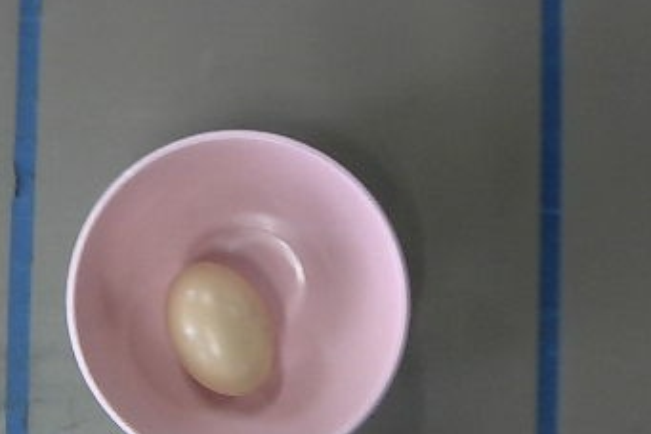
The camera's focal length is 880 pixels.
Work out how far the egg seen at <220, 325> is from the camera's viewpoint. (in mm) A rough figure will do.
That's 373 mm.

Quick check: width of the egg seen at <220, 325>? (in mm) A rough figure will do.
Somewhere near 57 mm.

